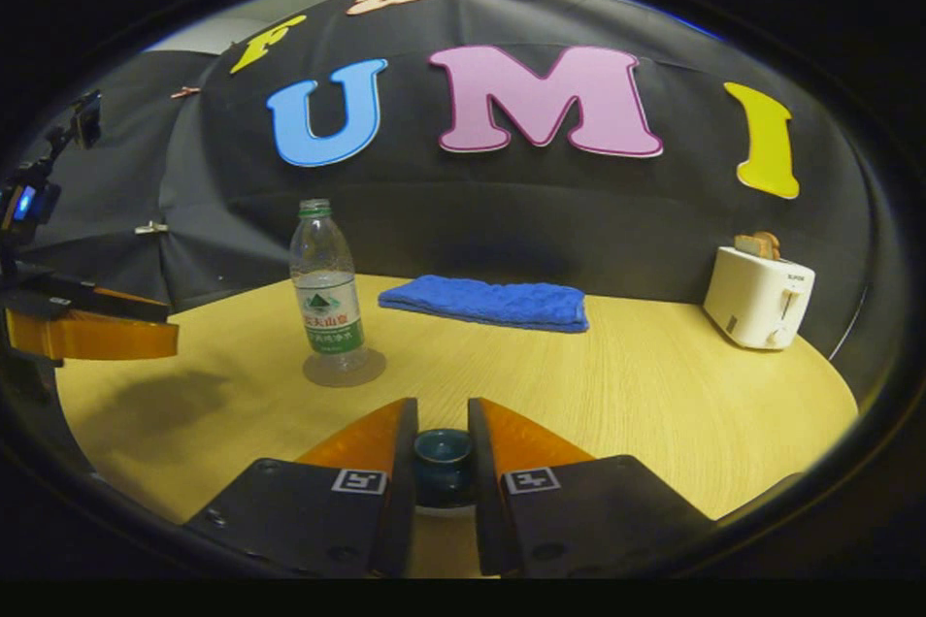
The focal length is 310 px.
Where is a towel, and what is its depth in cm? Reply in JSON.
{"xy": [540, 305], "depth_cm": 48.8}
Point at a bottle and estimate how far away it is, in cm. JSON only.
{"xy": [324, 280], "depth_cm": 28.6}
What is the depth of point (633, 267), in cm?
49.9
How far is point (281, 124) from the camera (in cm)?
57.8
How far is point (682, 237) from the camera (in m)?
0.426
